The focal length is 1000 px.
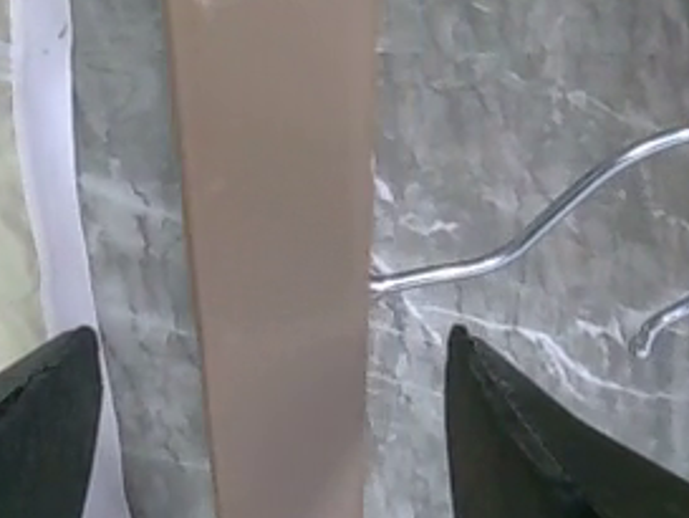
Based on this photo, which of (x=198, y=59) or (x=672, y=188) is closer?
(x=198, y=59)

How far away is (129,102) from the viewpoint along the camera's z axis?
0.831 ft

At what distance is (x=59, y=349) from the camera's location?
0.434ft

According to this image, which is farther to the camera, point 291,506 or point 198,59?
point 291,506

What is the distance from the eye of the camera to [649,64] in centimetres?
33.0

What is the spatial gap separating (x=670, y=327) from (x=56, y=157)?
220 millimetres

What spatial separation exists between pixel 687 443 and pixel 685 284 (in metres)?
0.06

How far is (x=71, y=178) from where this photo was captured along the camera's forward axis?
248mm

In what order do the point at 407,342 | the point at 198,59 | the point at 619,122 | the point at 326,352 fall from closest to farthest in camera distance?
the point at 198,59 → the point at 326,352 → the point at 407,342 → the point at 619,122

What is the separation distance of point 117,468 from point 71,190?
7.5 centimetres

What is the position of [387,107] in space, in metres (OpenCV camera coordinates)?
(0.012, -0.044, 0.288)

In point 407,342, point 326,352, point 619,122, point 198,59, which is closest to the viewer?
point 198,59

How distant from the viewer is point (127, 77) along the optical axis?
25.2cm

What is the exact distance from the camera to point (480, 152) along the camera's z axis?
0.30 m

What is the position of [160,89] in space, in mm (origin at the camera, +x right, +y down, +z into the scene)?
(-48, -44, 257)

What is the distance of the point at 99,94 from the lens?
25.0 centimetres

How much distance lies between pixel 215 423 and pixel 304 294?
0.03 m

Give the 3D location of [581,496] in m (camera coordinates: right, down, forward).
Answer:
(0.021, 0.021, 0.087)

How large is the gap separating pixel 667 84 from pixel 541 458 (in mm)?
265

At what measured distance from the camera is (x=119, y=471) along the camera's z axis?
264 millimetres

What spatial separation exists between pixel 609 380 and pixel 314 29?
246 mm

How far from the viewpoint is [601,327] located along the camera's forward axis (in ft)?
1.11

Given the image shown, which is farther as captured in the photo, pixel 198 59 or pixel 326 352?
pixel 326 352
